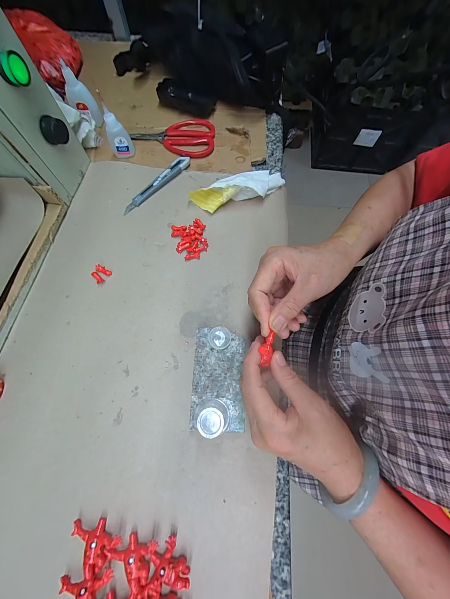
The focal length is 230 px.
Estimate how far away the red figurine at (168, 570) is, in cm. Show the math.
Edges: (170, 534), (170, 598)
Actual size across the view ≈ 6.1 cm
Size in pixels = 598 - 534 = 64 px
Depth = focal length · actual size / size in pixels = 230 · 6.1 / 64 = 21.9 cm
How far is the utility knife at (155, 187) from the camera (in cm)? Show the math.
Edges: (124, 212), (190, 160)
Actual size across the view ≈ 13.3 cm
Size in pixels = √((190 - 124)² + (212 - 160)²) = 84 px
Depth = focal length · actual size / size in pixels = 230 · 13.3 / 84 = 36.4 cm
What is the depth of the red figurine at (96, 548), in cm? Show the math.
Edges: (99, 518), (99, 575)
Actual size across the view ≈ 5.6 cm
Size in pixels = 575 - 518 = 57 px
Depth = focal length · actual size / size in pixels = 230 · 5.6 / 57 = 22.6 cm
